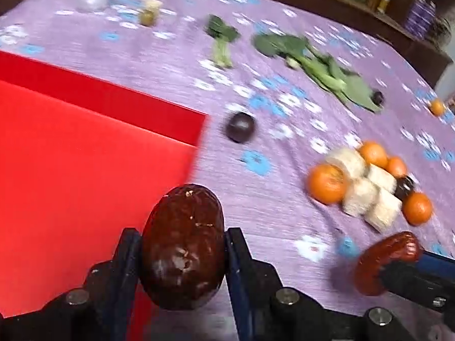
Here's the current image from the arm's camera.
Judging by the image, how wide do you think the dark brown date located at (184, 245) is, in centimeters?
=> 3.1 centimeters wide.
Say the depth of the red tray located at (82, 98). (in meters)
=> 0.248 meters from the camera.
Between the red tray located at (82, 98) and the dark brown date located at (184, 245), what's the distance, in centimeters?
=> Estimated: 18.6 centimeters.
